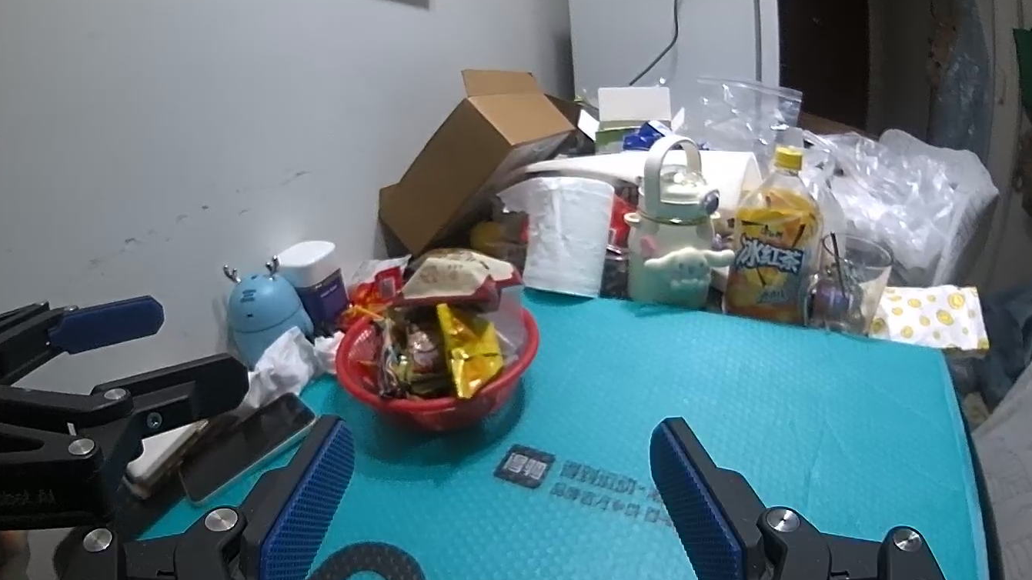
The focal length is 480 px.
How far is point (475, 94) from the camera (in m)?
0.561
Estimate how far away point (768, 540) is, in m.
0.069
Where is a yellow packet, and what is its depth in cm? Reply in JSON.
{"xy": [472, 344], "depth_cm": 35.2}
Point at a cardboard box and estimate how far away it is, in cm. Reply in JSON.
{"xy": [505, 125], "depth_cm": 56.2}
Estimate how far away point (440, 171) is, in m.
0.597
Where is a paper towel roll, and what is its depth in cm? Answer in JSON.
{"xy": [570, 211], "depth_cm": 51.3}
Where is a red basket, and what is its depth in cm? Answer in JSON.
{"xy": [429, 413], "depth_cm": 33.5}
